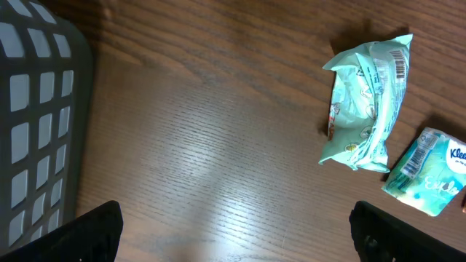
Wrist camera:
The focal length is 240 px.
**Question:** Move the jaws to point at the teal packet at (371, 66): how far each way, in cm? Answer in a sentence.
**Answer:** 10.7 cm to the right and 3.7 cm up should do it.

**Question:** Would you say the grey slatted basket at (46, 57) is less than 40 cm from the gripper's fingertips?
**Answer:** Yes.

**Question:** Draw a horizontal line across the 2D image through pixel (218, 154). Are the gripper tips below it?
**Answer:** Yes.

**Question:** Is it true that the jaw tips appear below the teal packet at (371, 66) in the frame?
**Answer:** Yes.

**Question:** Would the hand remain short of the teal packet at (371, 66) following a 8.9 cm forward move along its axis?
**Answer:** Yes.

